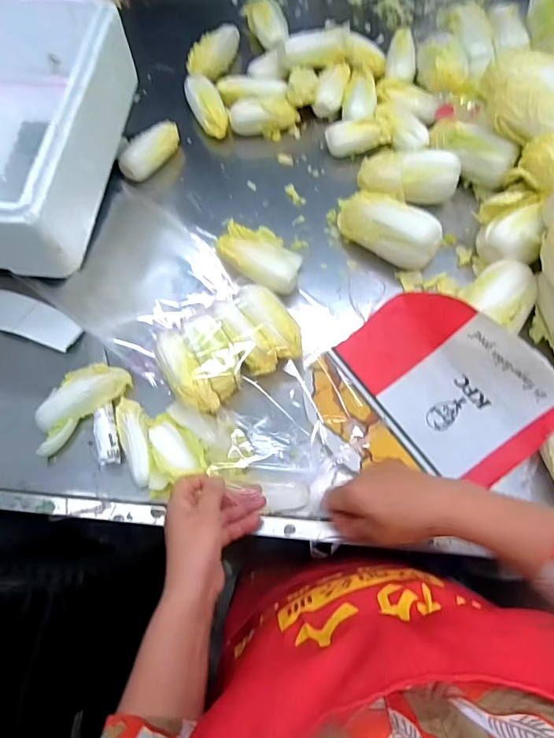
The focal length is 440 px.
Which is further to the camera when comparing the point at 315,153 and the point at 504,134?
the point at 315,153

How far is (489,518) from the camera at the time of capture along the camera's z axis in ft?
1.116

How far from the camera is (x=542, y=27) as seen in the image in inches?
27.41

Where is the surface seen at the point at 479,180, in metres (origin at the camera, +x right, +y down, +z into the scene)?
(0.307, -0.285, 0.662)

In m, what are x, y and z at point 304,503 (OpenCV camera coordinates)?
(0.033, 0.158, 0.511)

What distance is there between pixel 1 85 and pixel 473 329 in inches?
30.49

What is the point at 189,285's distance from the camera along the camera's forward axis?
0.644 meters

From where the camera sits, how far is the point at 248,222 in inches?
26.74

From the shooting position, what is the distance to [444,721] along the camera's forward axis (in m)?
0.199

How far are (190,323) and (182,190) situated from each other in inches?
11.36

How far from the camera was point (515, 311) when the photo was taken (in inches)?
21.22

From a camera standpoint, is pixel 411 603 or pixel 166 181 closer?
pixel 411 603

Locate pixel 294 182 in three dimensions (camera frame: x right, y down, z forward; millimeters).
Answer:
(29, -300, 706)

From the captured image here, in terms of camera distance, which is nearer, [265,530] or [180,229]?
[265,530]

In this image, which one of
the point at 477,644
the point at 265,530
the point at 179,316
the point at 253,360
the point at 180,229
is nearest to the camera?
the point at 477,644

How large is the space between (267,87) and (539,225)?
0.490m

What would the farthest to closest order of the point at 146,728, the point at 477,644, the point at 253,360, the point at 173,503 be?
the point at 253,360
the point at 173,503
the point at 146,728
the point at 477,644

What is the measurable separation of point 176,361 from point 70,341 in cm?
17.6

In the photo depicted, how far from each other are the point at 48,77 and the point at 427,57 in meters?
0.604

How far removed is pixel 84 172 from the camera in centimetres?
54.5

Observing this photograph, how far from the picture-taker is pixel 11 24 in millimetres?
614

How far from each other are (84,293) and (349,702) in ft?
2.021

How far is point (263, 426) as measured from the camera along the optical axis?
549 millimetres
